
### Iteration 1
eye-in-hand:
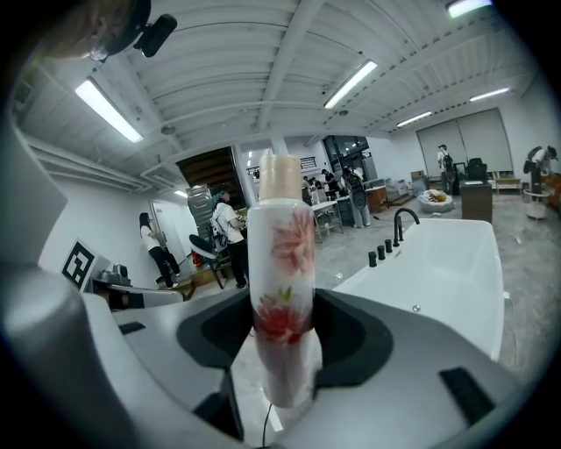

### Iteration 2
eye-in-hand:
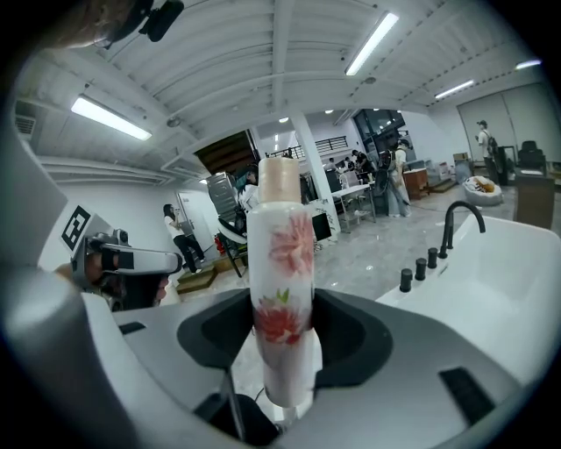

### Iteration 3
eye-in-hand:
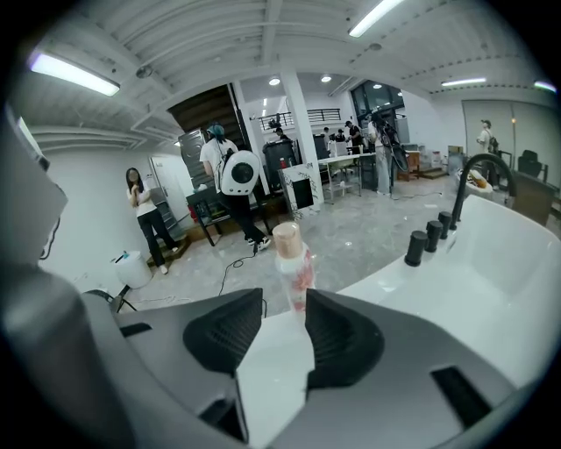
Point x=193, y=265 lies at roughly one hundred sixty-one centimetres from the camera.
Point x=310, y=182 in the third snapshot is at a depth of one hundred ninety-six centimetres.
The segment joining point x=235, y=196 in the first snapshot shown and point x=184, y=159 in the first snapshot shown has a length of one hundred sixty-eight centimetres.
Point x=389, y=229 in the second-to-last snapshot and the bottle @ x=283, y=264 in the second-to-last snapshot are two hundred sixty-two centimetres apart.
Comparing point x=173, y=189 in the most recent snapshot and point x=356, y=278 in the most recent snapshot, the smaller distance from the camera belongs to point x=356, y=278 in the most recent snapshot.
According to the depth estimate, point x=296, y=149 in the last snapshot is two hundred sixty-nine centimetres from the camera.
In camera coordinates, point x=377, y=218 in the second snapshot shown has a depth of two hundred fifty-nine centimetres.
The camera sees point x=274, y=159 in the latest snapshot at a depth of two hundred forty centimetres.
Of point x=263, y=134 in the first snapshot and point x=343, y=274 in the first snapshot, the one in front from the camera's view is point x=343, y=274 in the first snapshot.
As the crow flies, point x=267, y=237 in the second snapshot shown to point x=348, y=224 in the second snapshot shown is two hundred sixty-seven centimetres.
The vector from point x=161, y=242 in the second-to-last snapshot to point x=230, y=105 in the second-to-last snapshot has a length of three hundred nineteen centimetres.
